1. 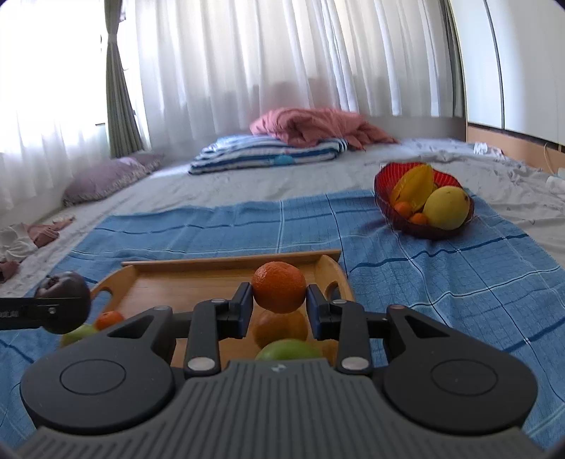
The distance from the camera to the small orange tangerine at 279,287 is 14.0cm.
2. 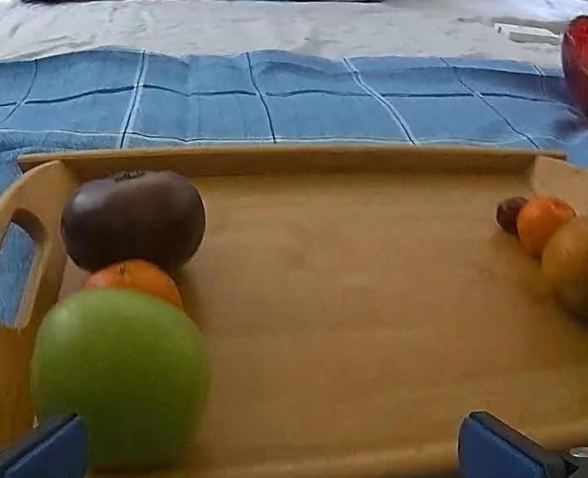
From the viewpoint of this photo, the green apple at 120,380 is 16.8cm away.
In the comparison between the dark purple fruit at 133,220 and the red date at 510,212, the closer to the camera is the dark purple fruit.
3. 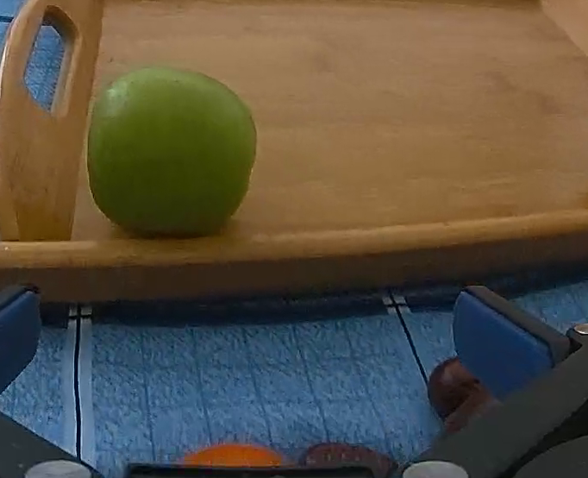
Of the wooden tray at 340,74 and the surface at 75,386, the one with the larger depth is the wooden tray at 340,74.
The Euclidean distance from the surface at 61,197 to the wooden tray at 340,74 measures 15.7cm.
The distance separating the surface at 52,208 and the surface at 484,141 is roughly 19.3cm.
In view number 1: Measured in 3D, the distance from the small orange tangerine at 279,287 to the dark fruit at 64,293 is 17.9cm.
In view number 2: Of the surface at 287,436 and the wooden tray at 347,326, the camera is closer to the surface at 287,436.
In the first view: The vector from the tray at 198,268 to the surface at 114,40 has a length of 179.8cm.
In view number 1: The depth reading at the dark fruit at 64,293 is 15.7cm.
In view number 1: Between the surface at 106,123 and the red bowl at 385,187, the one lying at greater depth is the surface at 106,123.
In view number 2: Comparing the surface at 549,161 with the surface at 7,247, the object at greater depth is the surface at 549,161.
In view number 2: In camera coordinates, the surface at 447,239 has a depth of 33.5cm.
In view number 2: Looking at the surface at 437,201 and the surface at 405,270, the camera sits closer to the surface at 405,270.
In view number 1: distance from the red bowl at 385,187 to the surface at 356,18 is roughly 144.5cm
